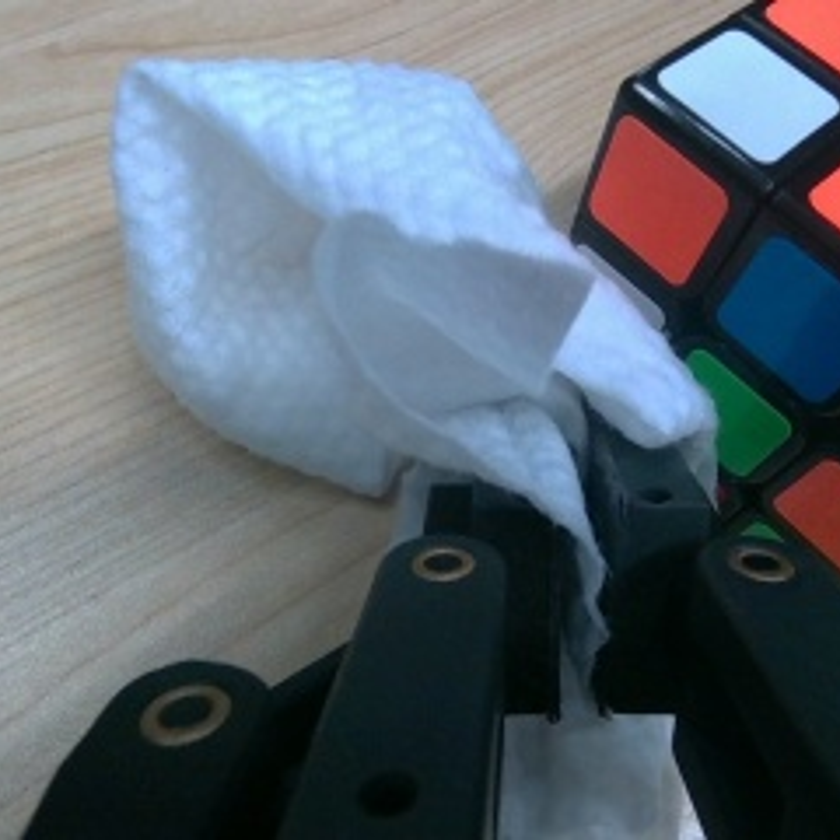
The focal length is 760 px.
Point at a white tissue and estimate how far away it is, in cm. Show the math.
Location: (386, 327)
Endpoints: (114, 163), (710, 416)
Span in pixels = sqrt((710 - 114)^2 + (416 - 163)^2) = 647 px
Real span: about 6.8 cm
Depth = focal length * real span / span in pixels = 760 * 6.8 / 647 = 8.0 cm
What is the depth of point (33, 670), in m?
0.092
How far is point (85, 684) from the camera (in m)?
0.092
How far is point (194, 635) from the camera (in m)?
0.097
